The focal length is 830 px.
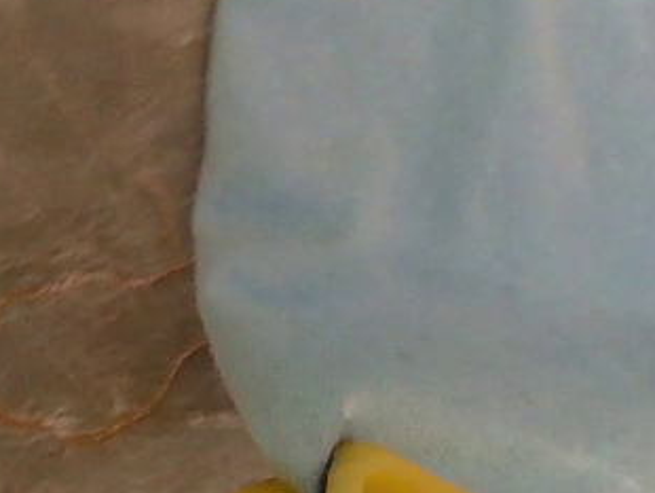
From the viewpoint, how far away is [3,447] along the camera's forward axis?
0.119m

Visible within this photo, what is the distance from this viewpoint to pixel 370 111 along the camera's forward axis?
0.124 metres

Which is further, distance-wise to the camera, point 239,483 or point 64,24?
point 239,483

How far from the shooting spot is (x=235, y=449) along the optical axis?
0.427 feet

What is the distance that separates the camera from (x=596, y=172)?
0.139m

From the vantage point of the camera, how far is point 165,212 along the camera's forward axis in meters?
0.119

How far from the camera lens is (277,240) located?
0.401 ft

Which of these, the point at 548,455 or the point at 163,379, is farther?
the point at 548,455

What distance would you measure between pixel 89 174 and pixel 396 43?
4.9 centimetres

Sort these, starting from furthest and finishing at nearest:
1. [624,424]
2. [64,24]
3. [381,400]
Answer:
[624,424] > [381,400] > [64,24]

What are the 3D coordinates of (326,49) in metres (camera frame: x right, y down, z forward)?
(0.000, -0.029, 0.120)

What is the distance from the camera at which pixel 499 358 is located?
0.139 m

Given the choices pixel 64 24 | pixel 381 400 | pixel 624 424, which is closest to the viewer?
pixel 64 24

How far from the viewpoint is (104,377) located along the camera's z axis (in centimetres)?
12.1

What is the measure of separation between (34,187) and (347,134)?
4.5 centimetres

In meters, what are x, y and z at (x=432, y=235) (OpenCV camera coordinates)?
(0.016, -0.002, 0.130)

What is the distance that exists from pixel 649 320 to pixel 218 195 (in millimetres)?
82

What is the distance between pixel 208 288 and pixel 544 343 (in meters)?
0.059

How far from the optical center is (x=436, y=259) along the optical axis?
0.131m

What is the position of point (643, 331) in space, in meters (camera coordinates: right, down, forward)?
(0.056, 0.015, 0.150)

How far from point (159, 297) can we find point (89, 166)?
2.2 centimetres

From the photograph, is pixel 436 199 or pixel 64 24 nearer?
pixel 64 24
